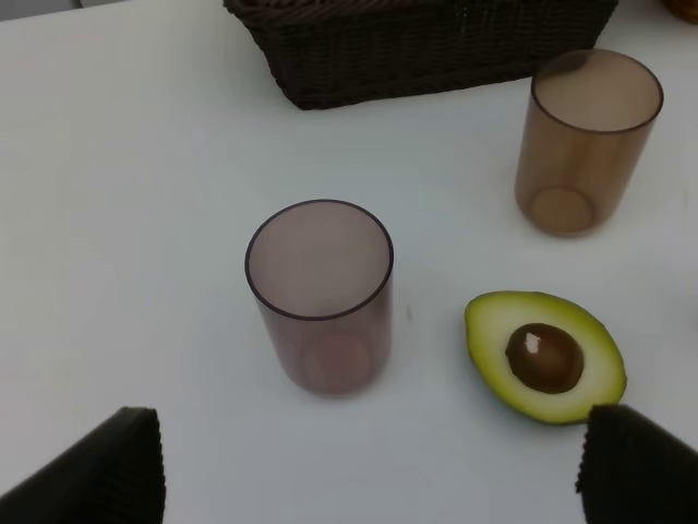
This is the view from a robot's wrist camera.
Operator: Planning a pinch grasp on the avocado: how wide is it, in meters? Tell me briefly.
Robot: 0.076 m, roughly.
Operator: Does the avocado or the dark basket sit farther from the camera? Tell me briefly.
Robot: The dark basket.
